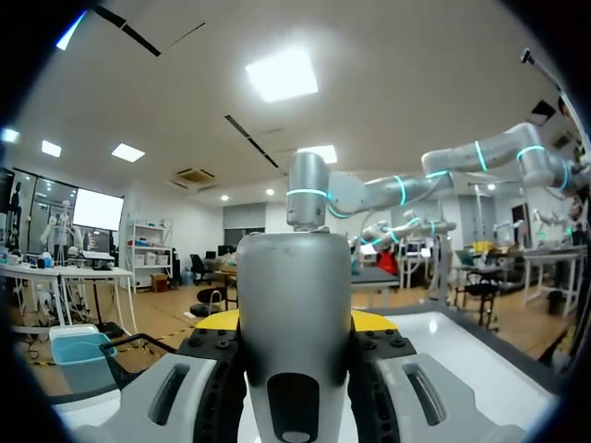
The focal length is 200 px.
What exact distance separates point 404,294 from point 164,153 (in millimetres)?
5264

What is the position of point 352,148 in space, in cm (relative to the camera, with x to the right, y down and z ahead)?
(86.0, -132.6, 295.9)

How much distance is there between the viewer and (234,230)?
586.8 centimetres

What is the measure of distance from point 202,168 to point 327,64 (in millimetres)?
3039

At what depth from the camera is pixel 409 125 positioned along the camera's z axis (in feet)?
7.080

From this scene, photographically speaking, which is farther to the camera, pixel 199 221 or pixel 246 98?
pixel 199 221

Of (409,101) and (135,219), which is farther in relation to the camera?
(135,219)

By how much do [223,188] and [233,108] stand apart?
112.35 inches

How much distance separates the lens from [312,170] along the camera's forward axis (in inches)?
17.96

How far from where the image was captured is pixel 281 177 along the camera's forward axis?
13.548 ft

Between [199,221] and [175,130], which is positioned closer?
[175,130]

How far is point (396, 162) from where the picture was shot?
3.325 metres

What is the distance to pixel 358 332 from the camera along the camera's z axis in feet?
0.252

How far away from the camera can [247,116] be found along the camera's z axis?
214.3 cm

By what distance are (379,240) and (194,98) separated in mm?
2464

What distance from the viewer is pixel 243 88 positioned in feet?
5.360

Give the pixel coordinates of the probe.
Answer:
[294,315]

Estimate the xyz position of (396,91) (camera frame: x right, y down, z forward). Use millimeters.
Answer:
(1086, -1540, 1604)
